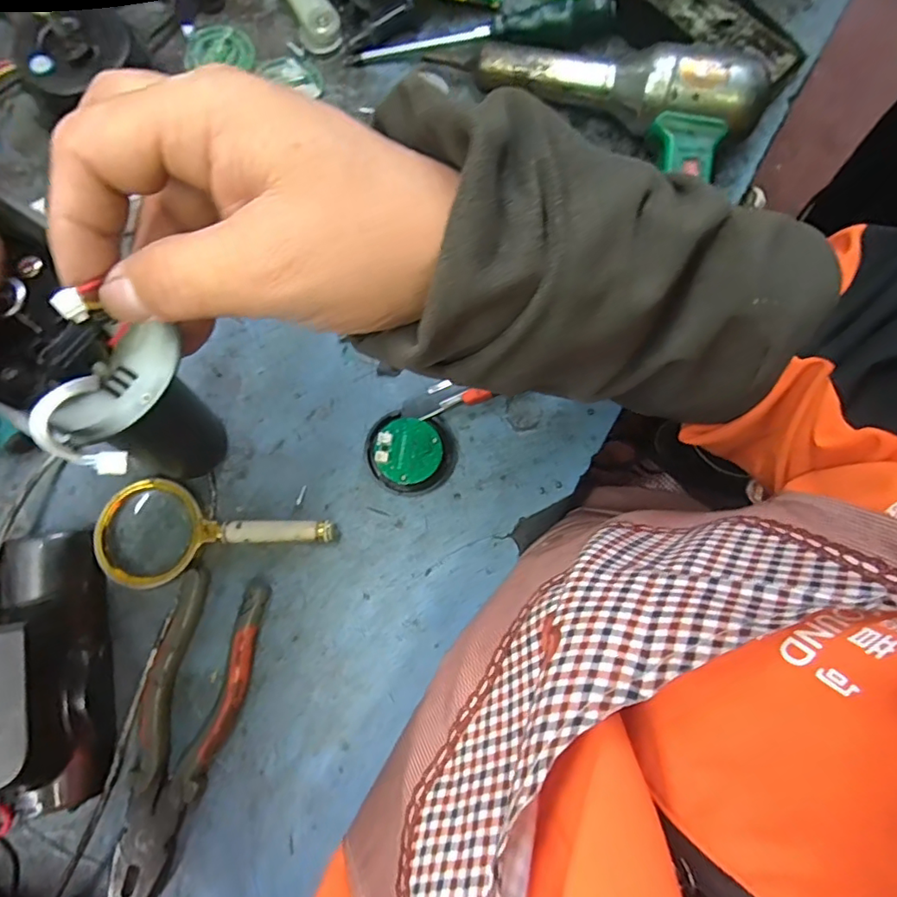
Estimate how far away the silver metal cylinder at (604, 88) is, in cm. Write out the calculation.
Endpoints: (476, 81), (770, 87)
Actual size ≈ 21.2 cm
Size in the image = √((770 - 476)² + (87 - 81)²) = 294 px
Focal length ≈ 560 px
Depth = focal length × actual size / size in the image = 560 × 21.2 / 294 = 40.4 cm
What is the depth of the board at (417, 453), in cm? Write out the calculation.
Endpoints: (365, 452), (457, 452)
Actual size ≈ 6.2 cm
Size in the image = 457 - 365 = 92 px
Depth = focal length × actual size / size in the image = 560 × 6.2 / 92 = 37.7 cm
